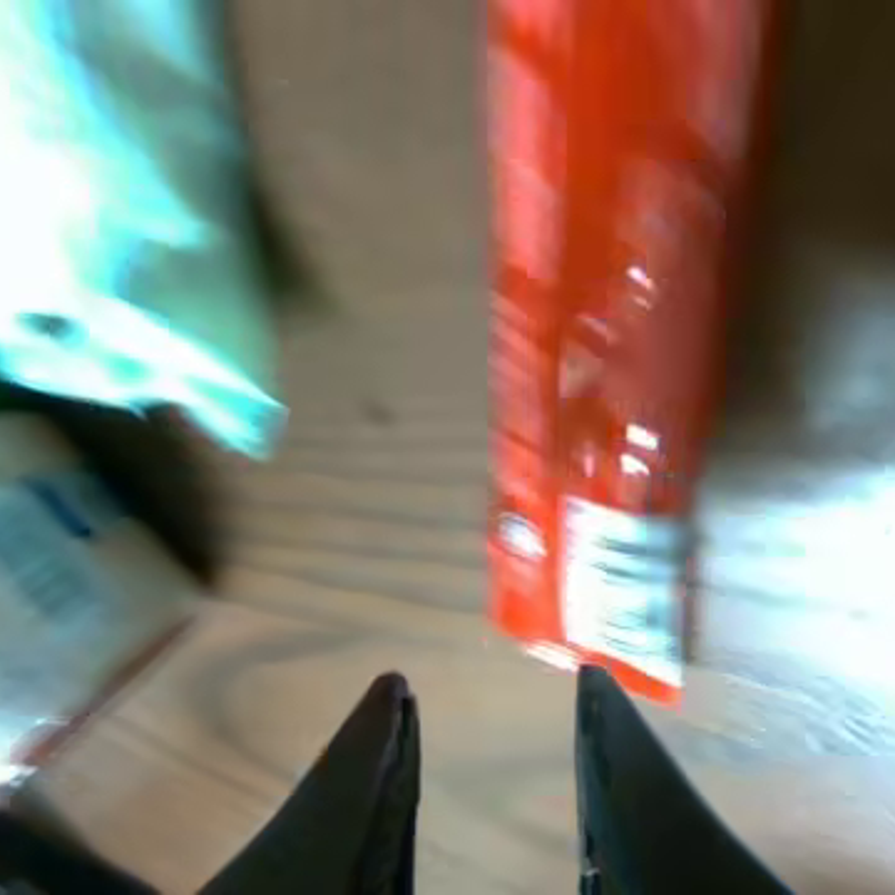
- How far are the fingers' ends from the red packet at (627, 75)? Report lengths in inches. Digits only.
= 3.0
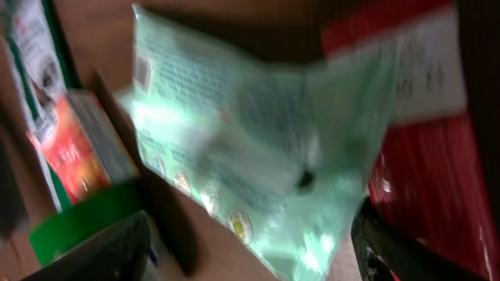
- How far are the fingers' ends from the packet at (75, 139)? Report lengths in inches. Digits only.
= 5.5
